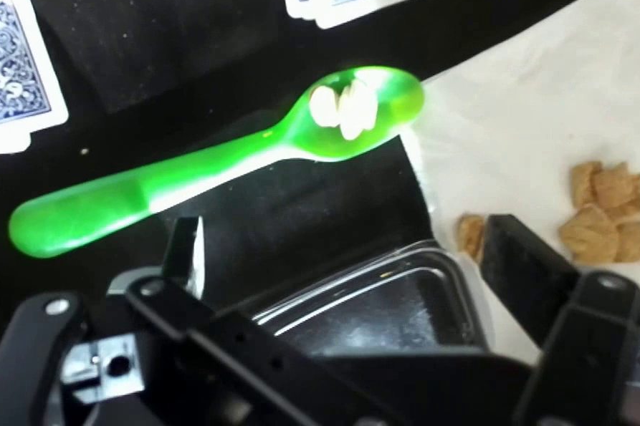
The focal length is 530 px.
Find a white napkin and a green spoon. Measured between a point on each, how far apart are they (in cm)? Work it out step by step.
White napkin: pixel (579, 94), depth ≈ 22.7 cm
Green spoon: pixel (60, 220), depth ≈ 18.7 cm
Difference across the image ≈ 21.6 cm
Depth difference = 22.7 − 18.7 = 4.0 cm
Distance = √(difference across the image² + depth difference²) = √(21.6² + 4.0²) = 22.0 cm
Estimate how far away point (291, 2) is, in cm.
18.9
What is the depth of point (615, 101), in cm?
23.2
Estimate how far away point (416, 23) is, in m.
0.204
